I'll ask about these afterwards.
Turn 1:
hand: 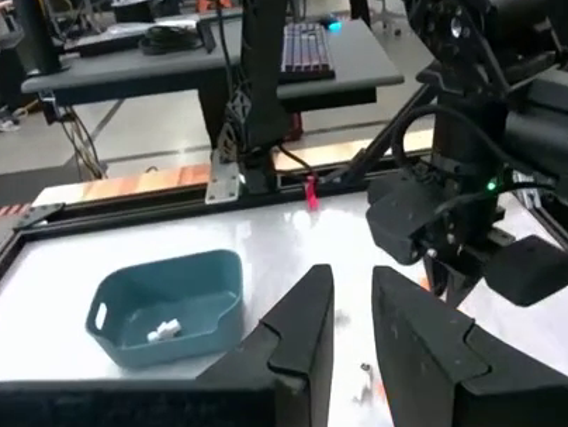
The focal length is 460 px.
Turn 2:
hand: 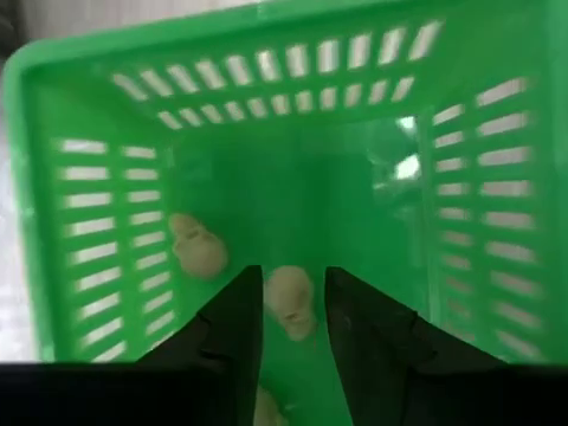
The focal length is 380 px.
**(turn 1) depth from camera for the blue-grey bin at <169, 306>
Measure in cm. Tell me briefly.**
53.3 centimetres, roughly.

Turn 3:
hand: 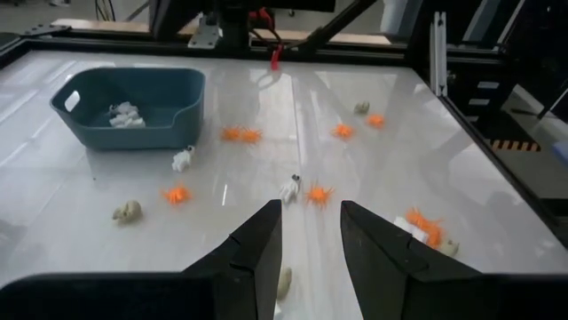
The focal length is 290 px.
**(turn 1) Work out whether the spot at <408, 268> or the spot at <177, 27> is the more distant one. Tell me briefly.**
The spot at <177, 27>, by depth.

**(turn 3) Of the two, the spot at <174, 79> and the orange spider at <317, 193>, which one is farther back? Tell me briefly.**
The more distant is the spot at <174, 79>.

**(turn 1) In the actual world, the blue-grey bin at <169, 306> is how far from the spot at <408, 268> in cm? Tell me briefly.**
My estimate is 28.0 centimetres.

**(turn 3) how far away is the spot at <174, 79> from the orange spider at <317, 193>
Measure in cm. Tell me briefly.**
roughly 23.9 centimetres

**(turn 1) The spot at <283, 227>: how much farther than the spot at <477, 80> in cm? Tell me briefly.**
My estimate is 34.8 centimetres.

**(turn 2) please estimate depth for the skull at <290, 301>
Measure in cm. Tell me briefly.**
That's 12.5 centimetres.

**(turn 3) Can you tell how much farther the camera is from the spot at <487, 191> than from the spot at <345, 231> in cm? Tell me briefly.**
Around 23.3 centimetres, I think.

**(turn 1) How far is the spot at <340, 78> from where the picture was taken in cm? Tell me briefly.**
About 95.0 centimetres.

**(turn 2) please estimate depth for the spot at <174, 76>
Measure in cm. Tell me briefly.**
It's roughly 8.8 centimetres from the lens.

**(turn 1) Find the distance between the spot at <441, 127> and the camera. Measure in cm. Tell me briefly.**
Close to 33.4 centimetres.

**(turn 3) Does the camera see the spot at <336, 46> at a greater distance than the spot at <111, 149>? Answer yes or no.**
yes

